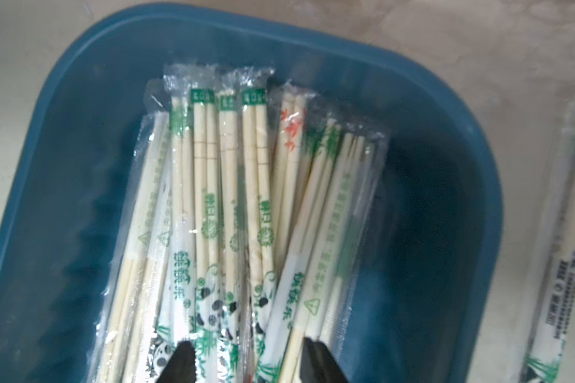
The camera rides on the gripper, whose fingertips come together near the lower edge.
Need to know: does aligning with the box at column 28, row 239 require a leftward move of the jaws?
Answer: Yes.
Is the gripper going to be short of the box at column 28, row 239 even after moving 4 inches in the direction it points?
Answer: No.
